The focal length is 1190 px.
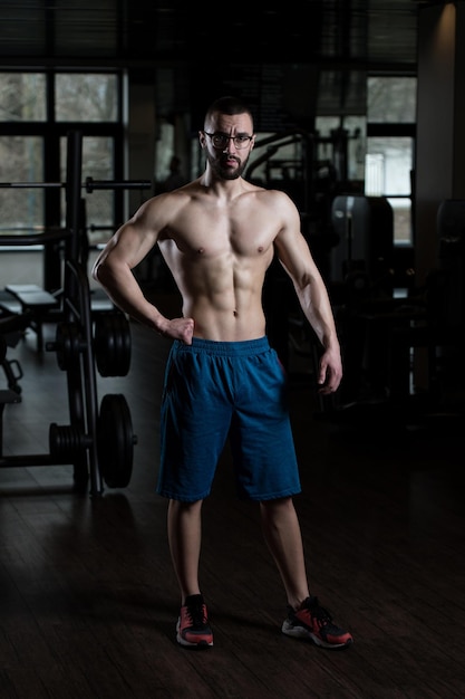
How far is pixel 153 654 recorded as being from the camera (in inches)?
116

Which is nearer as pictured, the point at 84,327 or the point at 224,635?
the point at 224,635

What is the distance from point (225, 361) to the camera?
290 centimetres

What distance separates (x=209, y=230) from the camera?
9.32 feet

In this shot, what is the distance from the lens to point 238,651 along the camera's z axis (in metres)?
2.96

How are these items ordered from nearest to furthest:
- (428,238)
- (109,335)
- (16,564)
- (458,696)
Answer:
(458,696)
(16,564)
(109,335)
(428,238)

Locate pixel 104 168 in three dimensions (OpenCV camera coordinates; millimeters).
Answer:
(-1323, -1870, 12297)

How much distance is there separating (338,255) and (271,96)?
316cm

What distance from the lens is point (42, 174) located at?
12.2m

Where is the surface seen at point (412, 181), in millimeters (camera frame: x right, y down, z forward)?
(1245, -1164, 8266)

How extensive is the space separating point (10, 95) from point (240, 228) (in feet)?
32.2

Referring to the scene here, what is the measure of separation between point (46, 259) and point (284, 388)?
851 centimetres

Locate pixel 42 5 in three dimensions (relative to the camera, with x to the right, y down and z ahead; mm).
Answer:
(-1342, -2436, 8438)

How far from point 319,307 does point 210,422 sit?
391 millimetres

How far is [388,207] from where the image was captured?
7.39m

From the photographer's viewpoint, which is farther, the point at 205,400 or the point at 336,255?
the point at 336,255

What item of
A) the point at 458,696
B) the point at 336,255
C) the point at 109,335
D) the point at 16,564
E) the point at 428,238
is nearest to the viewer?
the point at 458,696

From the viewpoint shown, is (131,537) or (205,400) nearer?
(205,400)

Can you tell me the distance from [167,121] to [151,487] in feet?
24.7

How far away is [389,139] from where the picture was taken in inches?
538

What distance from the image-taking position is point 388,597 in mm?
3371

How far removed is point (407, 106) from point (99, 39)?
4.46 meters

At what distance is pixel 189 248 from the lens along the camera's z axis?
2.85 metres
